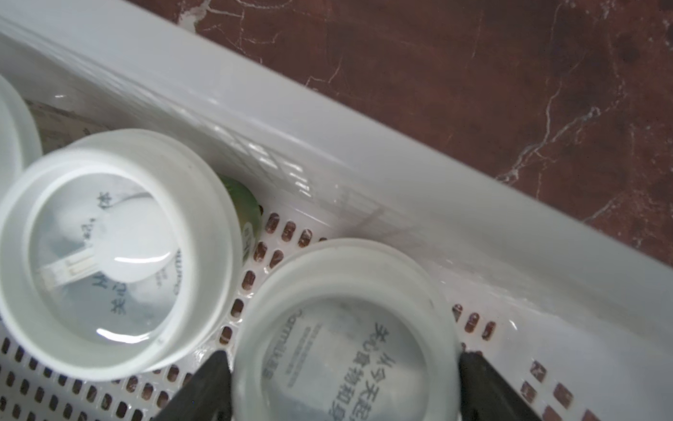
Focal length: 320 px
Any idea how far the surface at 148,410 is from the surface at 269,78? In m, please. A rough figure will do. 0.20 meters
distance camera the surface at 652,396
In m, please. A rough figure will do. 0.10 meters
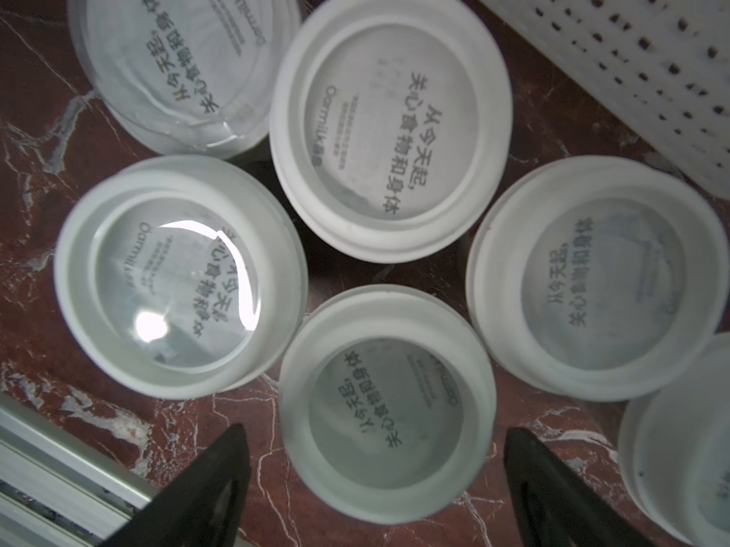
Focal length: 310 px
Any idea how far the surface at 338,81 is from the surface at 693,203? In m, please. A rough figure will do. 0.10 meters
distance camera the surface at 693,203
In m, please. A rough figure will do. 0.08 meters
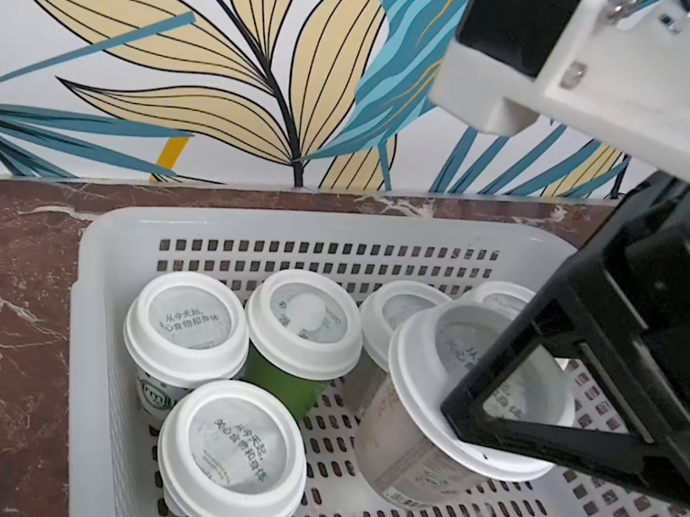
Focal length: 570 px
Any idea how far the surface at 378,79 is from the surface at 267,500? In m, please. A rough figure will do. 0.44 meters
distance camera the surface at 267,500
In m, please. A rough figure will do. 0.25 meters
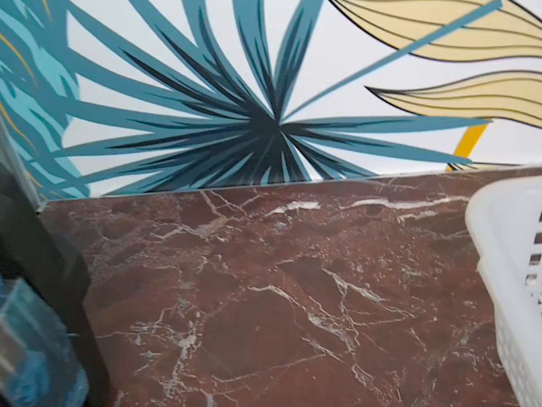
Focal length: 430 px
Any idea how far the surface at 170,4 is from the surface at 507,60? In m, please. A rough figure will do. 0.32 meters
distance camera the surface at 507,60
In m, please. A rough figure will do. 0.45 meters
